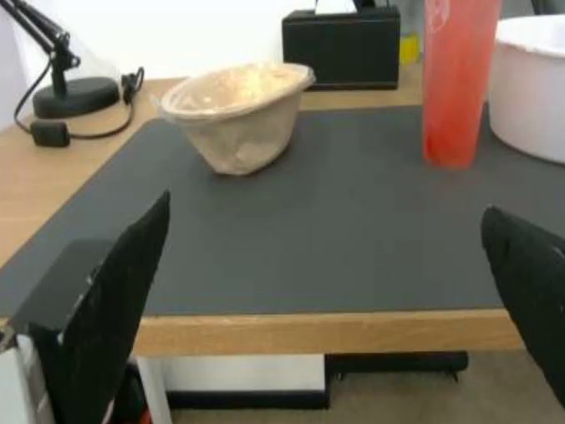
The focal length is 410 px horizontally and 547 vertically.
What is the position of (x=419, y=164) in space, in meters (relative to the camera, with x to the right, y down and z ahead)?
(0.152, -0.040, 0.446)

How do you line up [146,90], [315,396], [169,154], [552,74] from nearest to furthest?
[552,74] → [169,154] → [146,90] → [315,396]

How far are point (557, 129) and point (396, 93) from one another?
12.31 inches

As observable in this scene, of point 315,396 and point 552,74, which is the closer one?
point 552,74

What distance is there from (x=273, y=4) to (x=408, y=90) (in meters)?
0.333

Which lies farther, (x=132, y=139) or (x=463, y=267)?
(x=132, y=139)

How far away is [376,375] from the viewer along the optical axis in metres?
1.299

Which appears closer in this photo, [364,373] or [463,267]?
[463,267]

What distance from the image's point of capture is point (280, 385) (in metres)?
1.194

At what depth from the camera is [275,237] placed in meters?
0.355

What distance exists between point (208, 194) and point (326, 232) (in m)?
0.143

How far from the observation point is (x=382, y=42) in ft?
2.233

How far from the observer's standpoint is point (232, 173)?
45.1 cm

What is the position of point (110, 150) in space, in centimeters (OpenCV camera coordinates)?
(-23.7, -6.4, 56.4)

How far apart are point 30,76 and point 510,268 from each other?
1.099m

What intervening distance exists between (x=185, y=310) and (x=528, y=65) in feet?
1.231

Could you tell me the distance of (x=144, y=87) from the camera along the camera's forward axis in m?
0.866

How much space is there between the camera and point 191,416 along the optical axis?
48.31 inches

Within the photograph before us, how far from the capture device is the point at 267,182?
442 millimetres

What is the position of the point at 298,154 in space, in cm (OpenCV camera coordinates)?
(2.0, -5.4, 49.8)

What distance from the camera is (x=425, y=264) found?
1.004 ft

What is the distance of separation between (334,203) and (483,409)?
1056 millimetres

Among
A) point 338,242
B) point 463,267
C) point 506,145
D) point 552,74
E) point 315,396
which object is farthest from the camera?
point 315,396
